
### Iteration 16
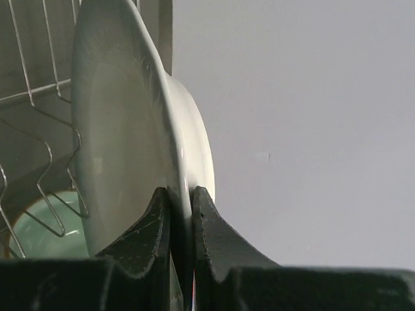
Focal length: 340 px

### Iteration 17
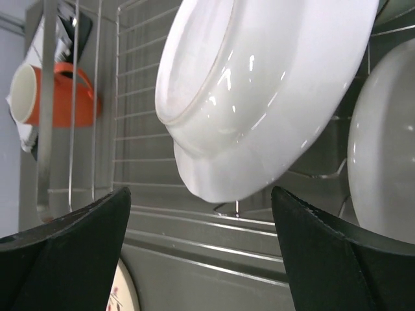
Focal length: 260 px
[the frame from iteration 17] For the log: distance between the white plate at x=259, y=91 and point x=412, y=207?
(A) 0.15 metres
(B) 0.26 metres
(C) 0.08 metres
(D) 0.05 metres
(A)
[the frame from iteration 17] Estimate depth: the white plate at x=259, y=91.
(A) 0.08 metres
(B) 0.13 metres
(B)
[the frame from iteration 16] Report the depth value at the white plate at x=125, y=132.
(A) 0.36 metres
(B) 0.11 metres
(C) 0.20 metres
(C)
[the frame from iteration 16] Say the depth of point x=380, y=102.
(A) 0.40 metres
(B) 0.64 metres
(A)
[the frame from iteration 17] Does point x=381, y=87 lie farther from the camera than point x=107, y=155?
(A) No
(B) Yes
(A)
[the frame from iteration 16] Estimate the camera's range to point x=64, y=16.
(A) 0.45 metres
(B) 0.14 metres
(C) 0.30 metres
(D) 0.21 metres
(C)
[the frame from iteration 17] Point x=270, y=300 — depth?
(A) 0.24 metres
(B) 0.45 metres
(A)
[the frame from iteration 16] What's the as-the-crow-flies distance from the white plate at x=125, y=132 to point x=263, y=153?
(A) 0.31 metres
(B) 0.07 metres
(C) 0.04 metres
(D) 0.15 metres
(A)
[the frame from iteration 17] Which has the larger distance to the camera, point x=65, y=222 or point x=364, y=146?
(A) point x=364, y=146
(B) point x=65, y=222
(A)
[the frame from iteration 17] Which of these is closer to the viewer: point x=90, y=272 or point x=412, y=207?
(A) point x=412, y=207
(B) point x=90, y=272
(B)
